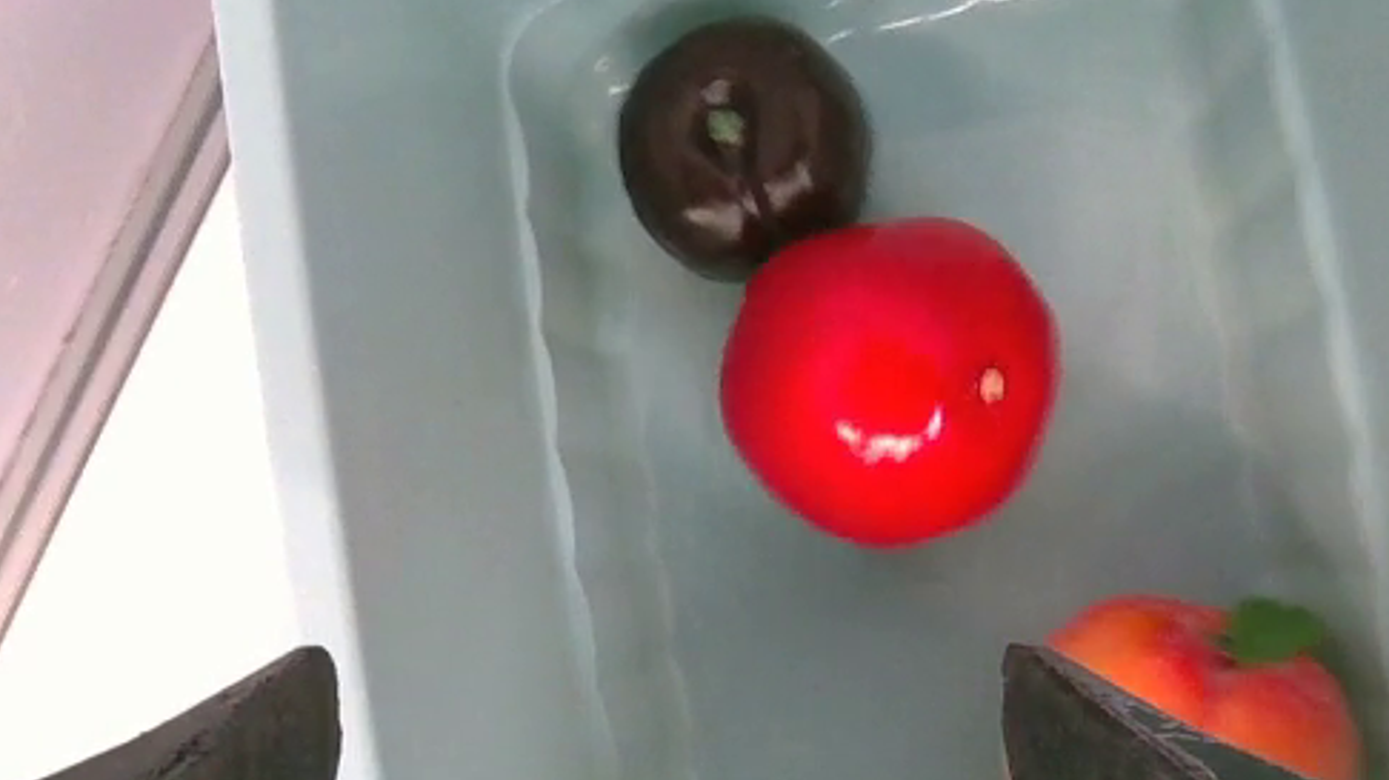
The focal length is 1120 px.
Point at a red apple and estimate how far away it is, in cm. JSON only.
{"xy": [884, 378], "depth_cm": 23.2}
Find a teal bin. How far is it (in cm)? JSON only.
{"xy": [421, 564], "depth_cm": 20.6}
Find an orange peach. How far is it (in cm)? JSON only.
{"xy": [1204, 684], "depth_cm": 22.9}
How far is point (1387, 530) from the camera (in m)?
0.23
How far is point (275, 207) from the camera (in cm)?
18.3
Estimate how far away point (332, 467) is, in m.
0.18
